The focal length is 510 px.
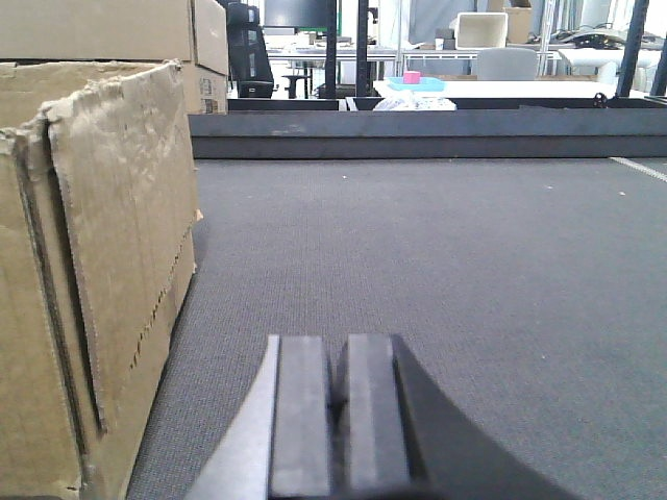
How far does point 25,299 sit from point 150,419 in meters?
0.164

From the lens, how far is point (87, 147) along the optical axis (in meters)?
0.210

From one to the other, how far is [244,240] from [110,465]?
0.353 m

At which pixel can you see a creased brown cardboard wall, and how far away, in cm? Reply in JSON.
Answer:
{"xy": [94, 260], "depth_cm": 21.4}

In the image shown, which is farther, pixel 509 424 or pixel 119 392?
pixel 509 424

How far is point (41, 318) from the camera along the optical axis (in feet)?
0.628

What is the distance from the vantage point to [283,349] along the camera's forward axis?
0.350ft

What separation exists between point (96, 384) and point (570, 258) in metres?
0.474

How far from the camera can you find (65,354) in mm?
205

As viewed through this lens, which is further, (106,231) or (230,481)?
(106,231)

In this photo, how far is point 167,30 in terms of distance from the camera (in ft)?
2.792

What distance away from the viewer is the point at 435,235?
0.593 metres

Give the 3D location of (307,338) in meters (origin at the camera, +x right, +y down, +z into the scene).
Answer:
(-0.005, 0.022, 0.110)

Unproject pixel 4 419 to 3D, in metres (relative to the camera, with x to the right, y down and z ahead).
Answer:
(-0.130, 0.074, 0.205)

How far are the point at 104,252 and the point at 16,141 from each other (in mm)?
70

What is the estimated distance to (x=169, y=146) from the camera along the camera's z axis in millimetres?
385

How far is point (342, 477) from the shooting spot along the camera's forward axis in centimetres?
7.8

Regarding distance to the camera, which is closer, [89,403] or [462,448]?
[462,448]
